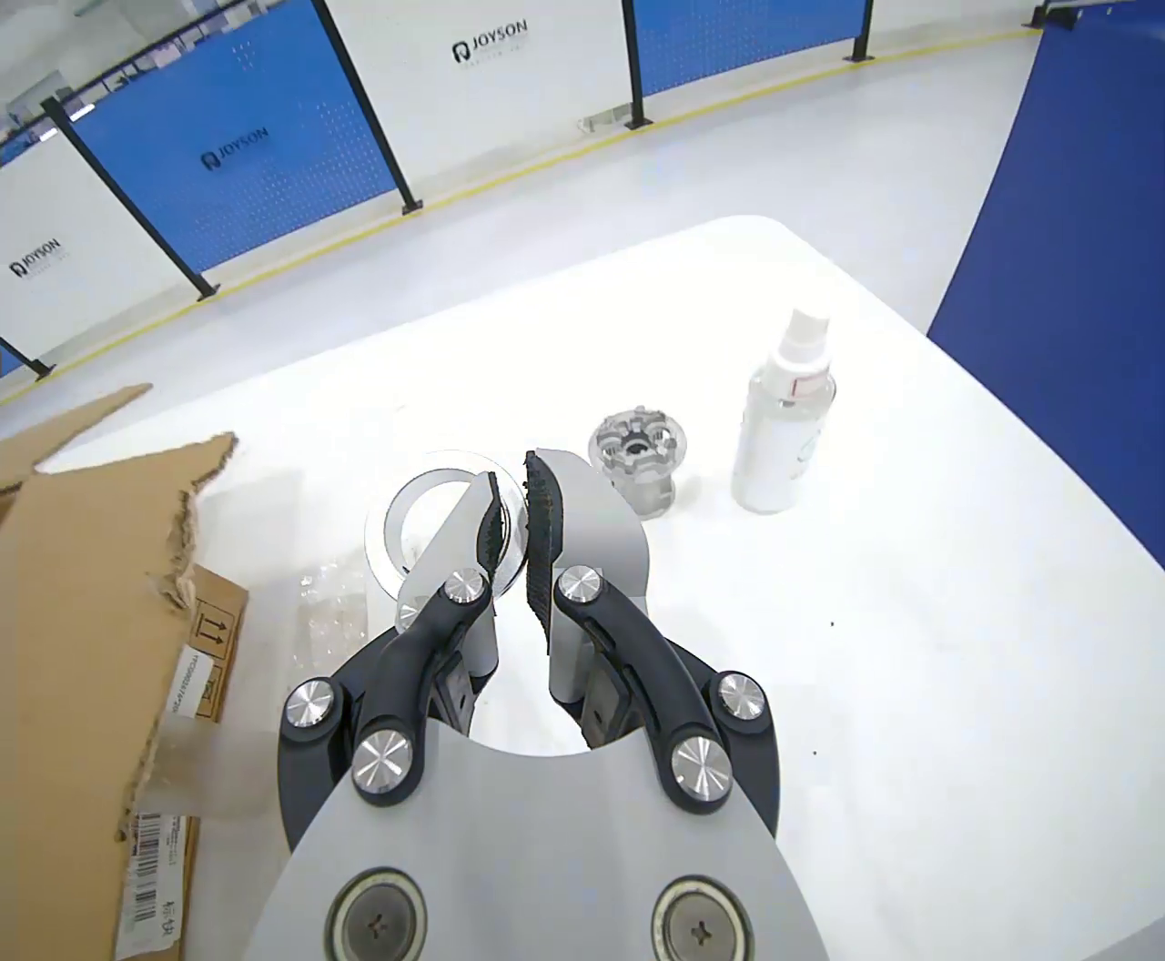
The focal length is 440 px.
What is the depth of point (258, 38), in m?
1.846
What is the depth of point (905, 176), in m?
1.560
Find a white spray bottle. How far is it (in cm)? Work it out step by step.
Location: (785, 417)
Edges: (746, 395), (823, 424)
Apparent size = sqrt((823 - 746)^2 + (424 - 395)^2) = 82 px
True size ≈ 3.9 cm
Depth = focal length * true size / apparent size = 440 * 3.9 / 82 = 20.9 cm
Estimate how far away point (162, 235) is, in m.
2.358
